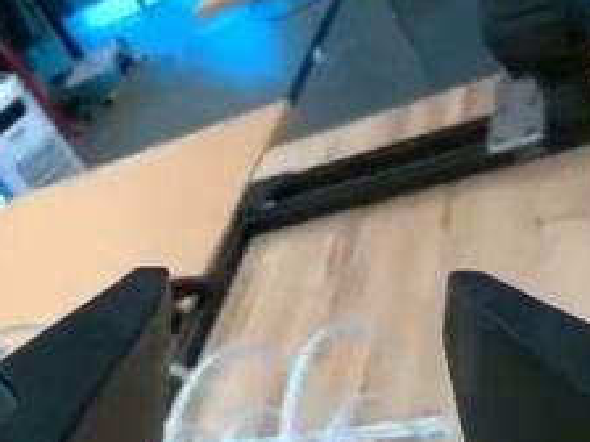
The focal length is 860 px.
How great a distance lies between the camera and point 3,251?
1354mm

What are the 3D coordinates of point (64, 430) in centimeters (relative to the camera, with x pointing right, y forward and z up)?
(-1.7, 6.4, -1.6)

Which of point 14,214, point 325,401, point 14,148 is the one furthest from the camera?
point 14,148

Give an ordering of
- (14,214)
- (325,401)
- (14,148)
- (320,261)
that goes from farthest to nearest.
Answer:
(14,148) > (14,214) > (320,261) > (325,401)

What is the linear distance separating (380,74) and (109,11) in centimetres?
247.0

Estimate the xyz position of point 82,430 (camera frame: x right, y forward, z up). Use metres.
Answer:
(-0.017, 0.066, -0.016)

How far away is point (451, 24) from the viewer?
10.222 feet

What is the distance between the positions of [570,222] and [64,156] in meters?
1.435

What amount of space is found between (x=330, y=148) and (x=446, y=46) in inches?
81.87

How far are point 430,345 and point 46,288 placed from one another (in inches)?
25.54

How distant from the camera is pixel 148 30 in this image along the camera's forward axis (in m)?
4.997

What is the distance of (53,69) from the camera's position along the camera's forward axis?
16.125ft

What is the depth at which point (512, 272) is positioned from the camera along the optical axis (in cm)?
70.4

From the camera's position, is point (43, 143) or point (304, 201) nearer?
point (304, 201)

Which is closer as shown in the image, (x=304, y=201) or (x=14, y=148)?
(x=304, y=201)

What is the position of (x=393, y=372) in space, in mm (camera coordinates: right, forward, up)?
(75, 681, -117)

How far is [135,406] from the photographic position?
0.275 feet

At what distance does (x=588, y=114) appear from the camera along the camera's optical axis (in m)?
0.778

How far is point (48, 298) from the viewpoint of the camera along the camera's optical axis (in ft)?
3.696

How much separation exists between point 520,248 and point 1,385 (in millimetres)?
682

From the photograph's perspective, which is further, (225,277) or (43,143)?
(43,143)

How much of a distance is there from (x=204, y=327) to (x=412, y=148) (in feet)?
0.941

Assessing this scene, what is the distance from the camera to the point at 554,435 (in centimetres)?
8.1
